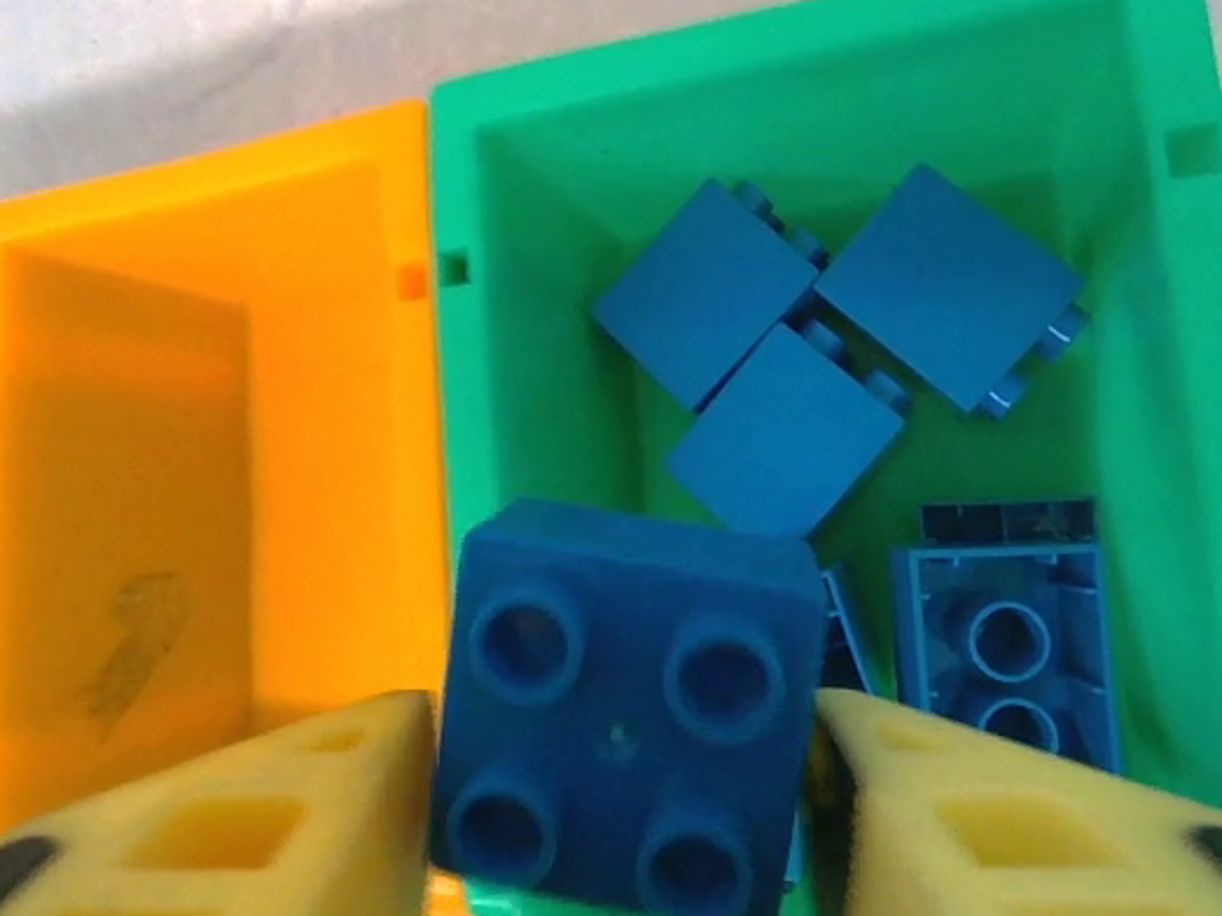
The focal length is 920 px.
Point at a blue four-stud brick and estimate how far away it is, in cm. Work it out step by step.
Position in the image: (627, 718)
Endpoints: (448, 687), (808, 744)
Span in pixels = sqrt((808 - 448)**2 + (744 - 687)**2) = 364 px
Real span ~ 3.1 cm
Depth = focal length * real span / span in pixels = 920 * 3.1 / 364 = 7.8 cm
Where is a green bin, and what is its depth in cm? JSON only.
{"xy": [802, 29], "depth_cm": 14.3}
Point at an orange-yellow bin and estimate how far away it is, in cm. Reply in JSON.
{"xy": [171, 438], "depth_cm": 24.3}
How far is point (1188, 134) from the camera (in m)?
0.123
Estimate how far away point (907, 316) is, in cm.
17.5
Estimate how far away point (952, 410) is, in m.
0.197
